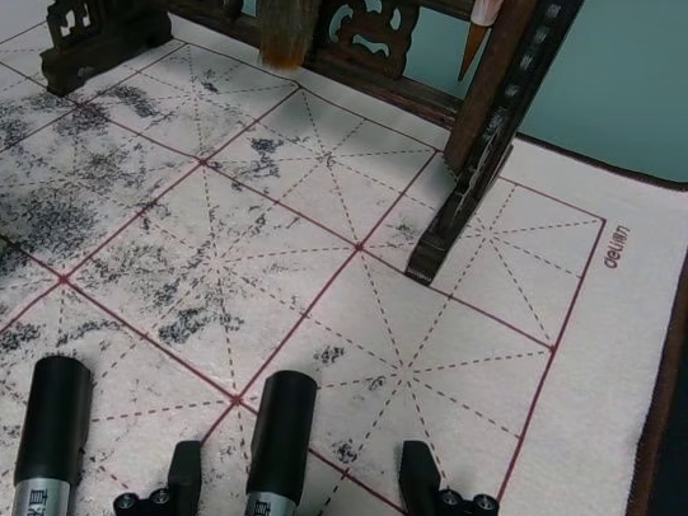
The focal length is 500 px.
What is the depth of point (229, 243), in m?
0.24
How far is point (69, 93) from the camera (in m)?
0.31
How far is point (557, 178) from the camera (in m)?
0.29
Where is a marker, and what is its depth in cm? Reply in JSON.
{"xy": [56, 420], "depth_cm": 17.2}
